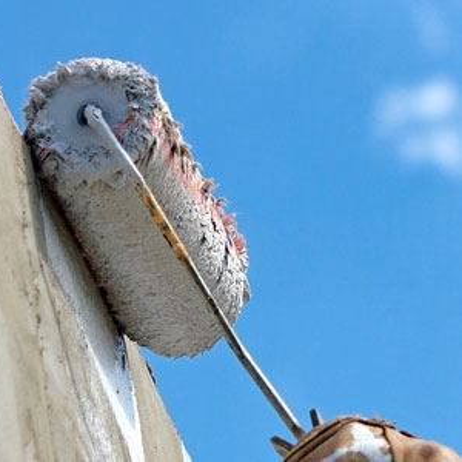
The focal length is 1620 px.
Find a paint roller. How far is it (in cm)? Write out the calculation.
Position in the image: (142, 210)
Opposite edges: (59, 65), (296, 435)
Size in pixels = √((296 - 59)² + (435 - 65)²) = 439 px
True size ≈ 18.0 cm
Depth = focal length · true size / size in pixels = 1620 · 18.0 / 439 = 66.4 cm
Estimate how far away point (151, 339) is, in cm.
73.2
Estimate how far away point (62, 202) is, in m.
0.66
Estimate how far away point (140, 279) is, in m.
0.69
